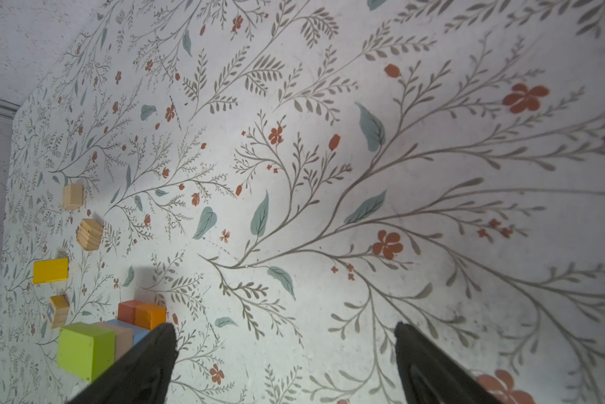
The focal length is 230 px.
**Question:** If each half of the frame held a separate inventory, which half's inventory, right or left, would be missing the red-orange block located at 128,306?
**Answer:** right

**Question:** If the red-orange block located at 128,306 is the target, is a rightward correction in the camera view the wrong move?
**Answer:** yes

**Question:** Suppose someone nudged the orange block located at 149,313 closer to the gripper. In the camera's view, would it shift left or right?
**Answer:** right

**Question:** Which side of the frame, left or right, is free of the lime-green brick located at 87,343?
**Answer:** right

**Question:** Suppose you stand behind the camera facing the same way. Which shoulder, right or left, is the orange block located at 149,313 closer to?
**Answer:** left

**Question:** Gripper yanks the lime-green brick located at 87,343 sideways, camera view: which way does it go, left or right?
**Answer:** right

